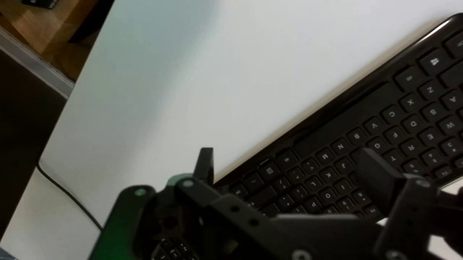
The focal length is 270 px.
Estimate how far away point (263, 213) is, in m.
0.307
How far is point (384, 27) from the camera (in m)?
0.252
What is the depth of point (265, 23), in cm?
27.2
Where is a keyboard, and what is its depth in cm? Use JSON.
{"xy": [396, 115], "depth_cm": 25.4}
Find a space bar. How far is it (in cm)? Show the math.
Position in the image: (375, 102)
Edges: (342, 112), (352, 127)
Size in pixels = √((352 − 342)² + (127 − 112)²) = 18 px
True size ≈ 1.8 cm
Distance from the camera = focal length × true size ÷ size in pixels = 270 × 1.8 ÷ 18 = 27.0 cm
